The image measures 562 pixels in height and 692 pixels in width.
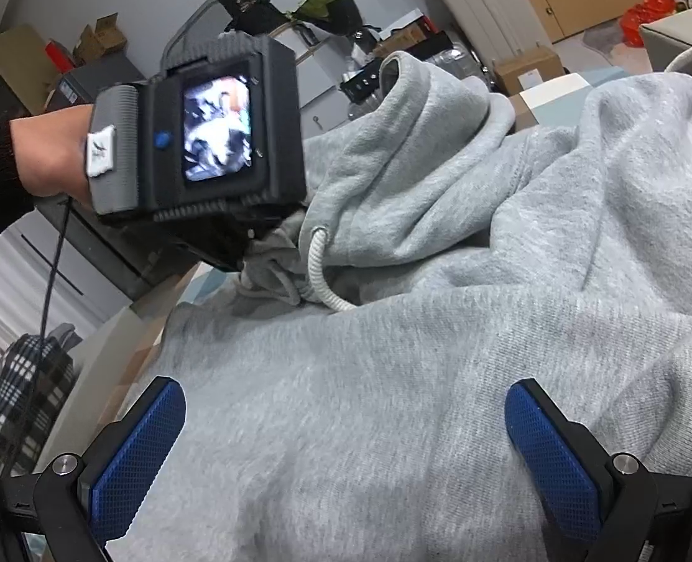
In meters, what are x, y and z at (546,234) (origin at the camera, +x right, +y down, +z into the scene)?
(0.075, -0.017, 0.129)

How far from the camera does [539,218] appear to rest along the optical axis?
0.134 meters

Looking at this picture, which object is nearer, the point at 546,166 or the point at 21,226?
the point at 546,166

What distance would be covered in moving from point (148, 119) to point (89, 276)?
2.951m

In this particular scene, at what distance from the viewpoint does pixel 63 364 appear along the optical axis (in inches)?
16.46

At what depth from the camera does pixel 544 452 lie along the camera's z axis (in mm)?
79

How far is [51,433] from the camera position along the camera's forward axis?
357 mm

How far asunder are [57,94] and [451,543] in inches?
84.48

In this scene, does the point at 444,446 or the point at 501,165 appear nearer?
the point at 444,446

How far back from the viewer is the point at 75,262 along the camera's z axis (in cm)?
235.4

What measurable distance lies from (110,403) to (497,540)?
497mm

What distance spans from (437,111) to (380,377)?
12.6 centimetres

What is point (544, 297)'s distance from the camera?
11.0 cm

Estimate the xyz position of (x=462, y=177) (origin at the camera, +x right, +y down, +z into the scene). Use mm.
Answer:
(56, -50, 174)

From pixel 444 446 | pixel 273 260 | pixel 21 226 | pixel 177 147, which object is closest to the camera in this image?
pixel 444 446

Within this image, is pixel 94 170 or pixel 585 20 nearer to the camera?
pixel 94 170

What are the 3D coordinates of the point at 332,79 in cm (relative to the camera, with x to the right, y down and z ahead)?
(-5.2, -73.5, 126.6)

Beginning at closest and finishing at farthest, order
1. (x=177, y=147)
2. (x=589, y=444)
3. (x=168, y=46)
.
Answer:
(x=589, y=444)
(x=177, y=147)
(x=168, y=46)

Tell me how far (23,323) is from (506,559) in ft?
11.082

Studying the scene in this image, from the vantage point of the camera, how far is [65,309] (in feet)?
8.245

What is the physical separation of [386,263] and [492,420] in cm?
9.8

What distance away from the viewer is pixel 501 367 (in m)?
0.107

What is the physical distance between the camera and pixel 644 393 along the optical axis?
75mm
